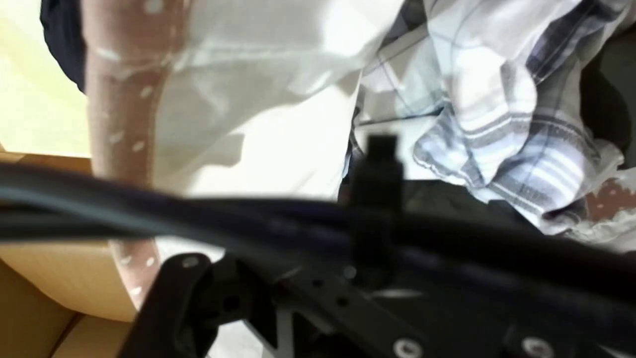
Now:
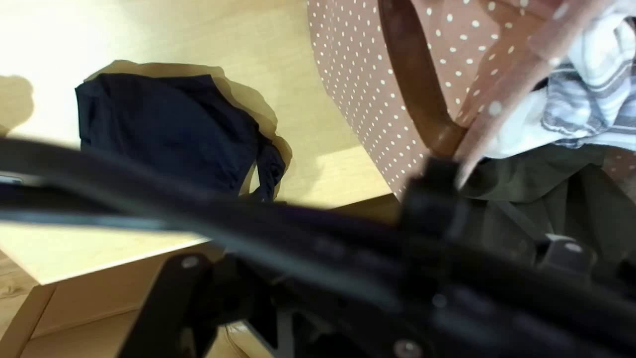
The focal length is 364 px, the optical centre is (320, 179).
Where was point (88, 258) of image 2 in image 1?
[49, 144]
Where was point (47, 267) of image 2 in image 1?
[12, 140]
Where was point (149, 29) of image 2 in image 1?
out of view
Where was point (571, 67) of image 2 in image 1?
[451, 100]
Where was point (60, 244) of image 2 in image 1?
[24, 123]
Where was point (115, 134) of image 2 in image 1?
[68, 30]
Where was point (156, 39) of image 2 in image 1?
out of view
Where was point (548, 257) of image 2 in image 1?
on the gripper
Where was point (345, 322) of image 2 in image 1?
on the gripper
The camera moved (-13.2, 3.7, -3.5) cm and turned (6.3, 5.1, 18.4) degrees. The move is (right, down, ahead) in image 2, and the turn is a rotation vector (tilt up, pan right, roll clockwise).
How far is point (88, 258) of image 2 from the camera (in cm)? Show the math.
Match in image 1: (49, 144)
Lens distortion: small
With the camera's turn undone = (49, 144) rotated by (-6.3, -5.1, -18.4) degrees = (2, 282)
Parallax in x = 2 - 88 = -86 px
Pixels from centre = 2 - 320 = -318 px
Depth = (focal length × move right - pixels from centre × move ahead) / parallax = (364 × (-13.2) - (-318) × (-3.5)) / (-86) = (-4804.8 - 1113) / (-86) = -5917.8 / (-86) = 68.8 cm
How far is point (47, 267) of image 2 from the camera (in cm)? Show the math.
Match in image 1: (12, 140)
Lens distortion: small
With the camera's turn undone = (12, 140) rotated by (-6.3, -5.1, -18.4) degrees = (-41, 292)
Parallax in x = -41 - 47 = -88 px
Pixels from centre = -41 - 320 = -361 px
Depth = (focal length × move right - pixels from centre × move ahead) / parallax = (364 × (-13.2) - (-361) × (-3.5)) / (-88) = (-4804.8 - 1263.5) / (-88) = -6068.3 / (-88) = 69.0 cm
